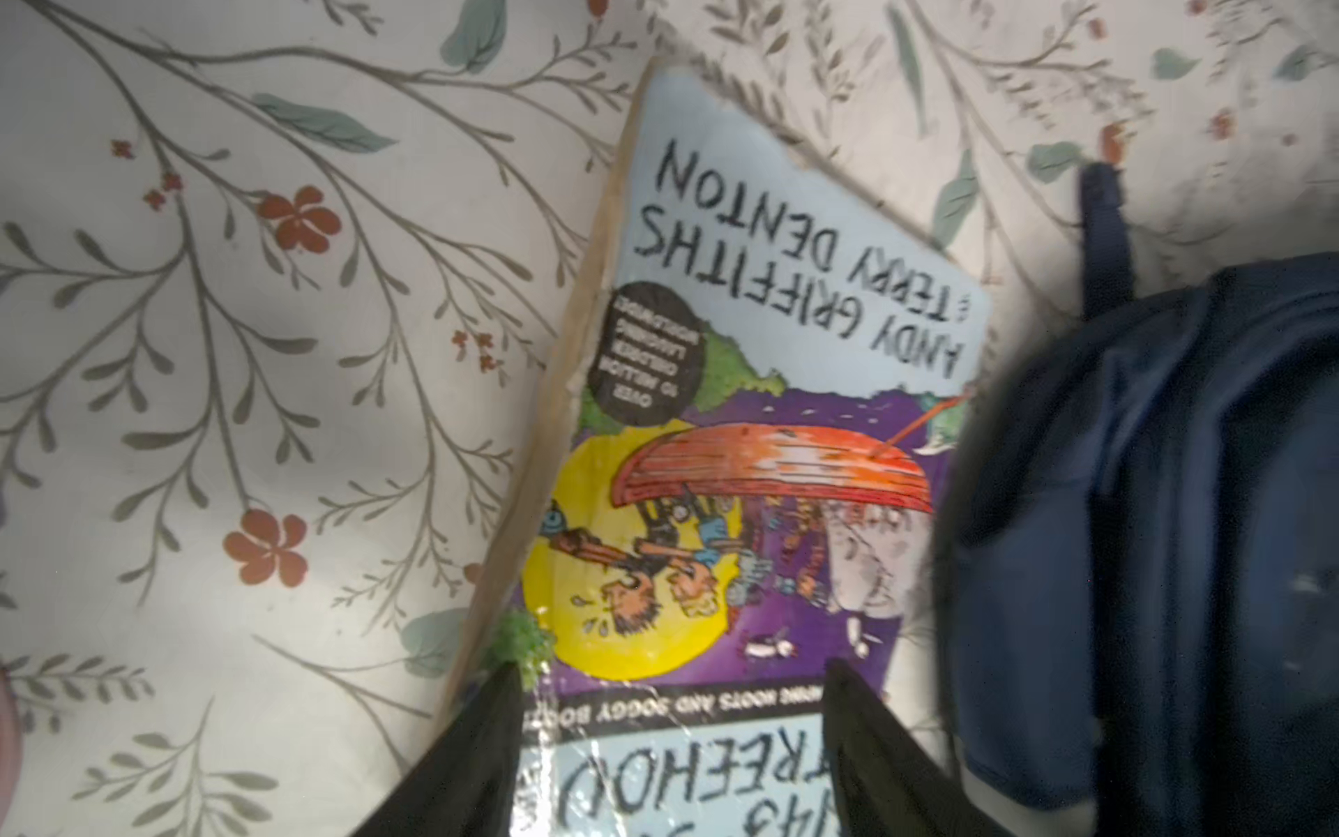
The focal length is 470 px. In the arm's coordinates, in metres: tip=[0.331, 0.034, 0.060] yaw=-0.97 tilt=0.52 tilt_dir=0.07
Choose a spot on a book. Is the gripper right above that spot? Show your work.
Book: at (708, 550)
Where the gripper would land: (637, 632)
Gap right in the picture ≈ 0.019 m
Gap up in the picture ≈ 0.017 m
Picture right, in the arm's axes = (cos(yaw), sin(yaw)) = (cos(-0.97), sin(-0.97)) = (0.565, -0.825)
Picture up, in the arm's axes = (-sin(yaw), cos(yaw)) = (0.825, 0.565)
Move = gap right × picture right + gap up × picture up = 0.019 × (0.565, -0.825) + 0.017 × (0.825, 0.565) = (0.025, -0.006) m
Target = tip + move = (0.331, 0.034) + (0.025, -0.006) = (0.356, 0.028) m
Length of the move = √(0.025² + (-0.006)²) = 0.026 m
Lined up (within 0.02 m)? 0.026 ≥ 0.02, so no
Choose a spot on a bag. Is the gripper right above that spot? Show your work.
Bag: at (1146, 637)
Where the gripper would land: (637, 632)
Gap right in the picture ≈ 0.158 m
Gap up in the picture ≈ -0.015 m
Picture right, in the arm's axes = (cos(yaw), sin(yaw)) = (cos(-0.97), sin(-0.97)) = (0.565, -0.825)
Picture up, in the arm's axes = (-sin(yaw), cos(yaw)) = (0.825, 0.565)
Move = gap right × picture right + gap up × picture up = 0.158 × (0.565, -0.825) + (-0.015) × (0.825, 0.565) = (0.077, -0.139) m
Target = tip + move = (0.331, 0.034) + (0.077, -0.139) = (0.408, -0.105) m
Length of the move = √(0.077² + (-0.139)²) = 0.159 m
Lined up (within 0.02 m)? 0.159 ≥ 0.02, so no
